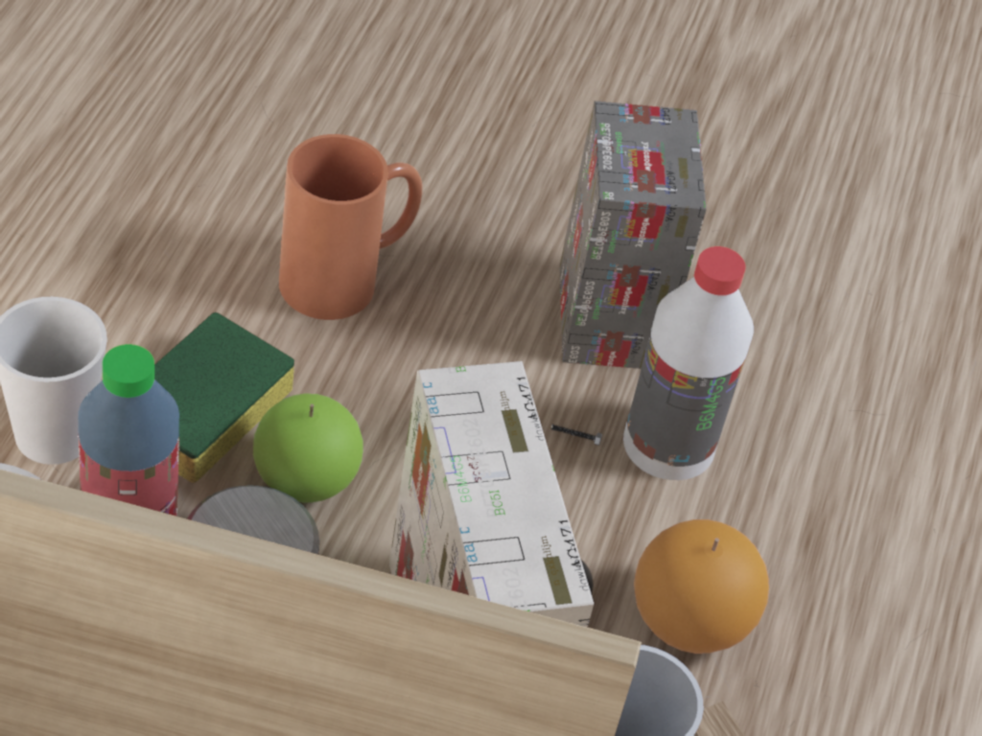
### Not the pixel distance, the real one: how far is the sponge at (221, 389) from the mug at (338, 231)?
Options: 0.27 m | 0.13 m | 0.07 m | 0.54 m
0.13 m

### Not the pixel distance, the real one: how far is the cup at (49, 353) from point (366, 670)?
Options: 0.51 m | 2.06 m | 0.81 m | 1.29 m
0.51 m

### Not the pixel distance, the real one: how far is the box at (629, 229) from point (427, 158)?
Options: 0.54 m | 0.27 m
0.27 m

